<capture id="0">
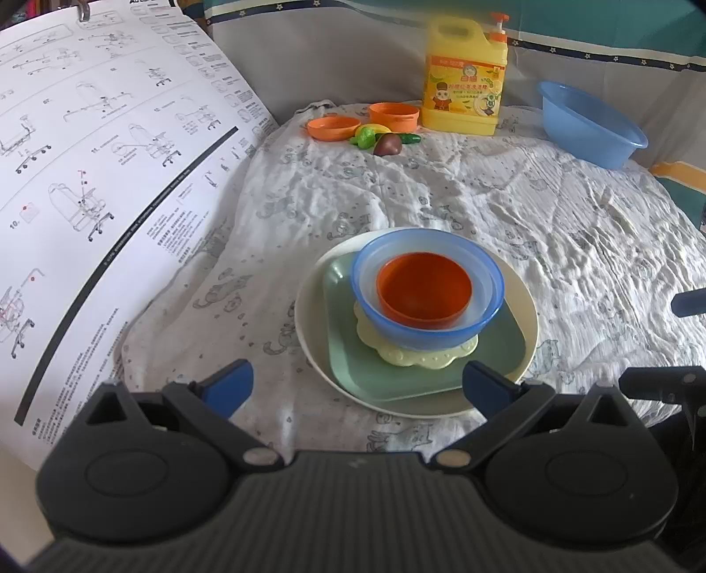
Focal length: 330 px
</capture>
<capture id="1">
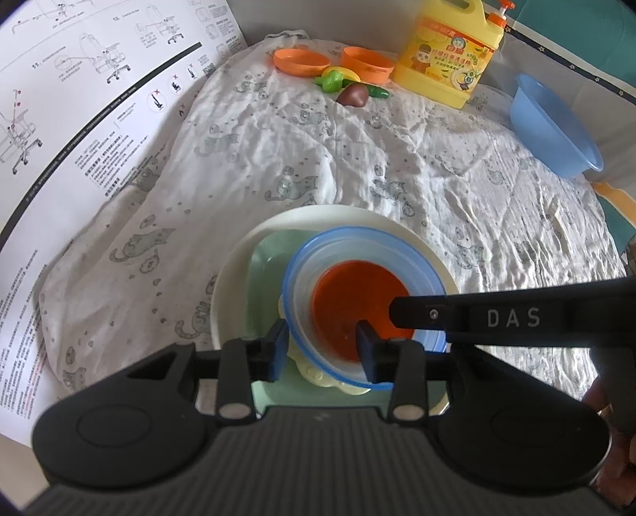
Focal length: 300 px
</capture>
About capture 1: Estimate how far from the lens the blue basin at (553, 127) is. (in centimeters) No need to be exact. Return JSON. {"result_cm": 38}
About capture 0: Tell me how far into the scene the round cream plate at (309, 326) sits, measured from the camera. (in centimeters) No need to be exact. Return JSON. {"result_cm": 24}
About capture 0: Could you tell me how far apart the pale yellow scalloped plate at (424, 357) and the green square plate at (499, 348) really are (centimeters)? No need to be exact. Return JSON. {"result_cm": 6}
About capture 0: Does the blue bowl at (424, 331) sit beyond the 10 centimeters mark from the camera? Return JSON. {"result": true}
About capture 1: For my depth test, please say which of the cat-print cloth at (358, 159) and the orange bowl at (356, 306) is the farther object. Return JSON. {"result": "cat-print cloth"}
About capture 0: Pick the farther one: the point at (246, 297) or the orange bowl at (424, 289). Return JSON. {"result": "point at (246, 297)"}
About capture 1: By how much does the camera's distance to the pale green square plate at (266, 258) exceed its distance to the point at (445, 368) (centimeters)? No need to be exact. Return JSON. {"result_cm": 13}
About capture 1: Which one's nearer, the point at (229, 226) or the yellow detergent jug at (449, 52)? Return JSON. {"result": "point at (229, 226)"}
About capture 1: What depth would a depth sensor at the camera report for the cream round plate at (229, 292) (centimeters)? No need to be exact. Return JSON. {"result_cm": 19}
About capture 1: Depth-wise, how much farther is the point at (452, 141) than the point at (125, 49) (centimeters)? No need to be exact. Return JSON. {"result_cm": 15}
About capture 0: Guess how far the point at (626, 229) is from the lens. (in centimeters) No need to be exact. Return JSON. {"result_cm": 36}
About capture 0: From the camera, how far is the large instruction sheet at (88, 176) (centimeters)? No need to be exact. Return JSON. {"result_cm": 26}
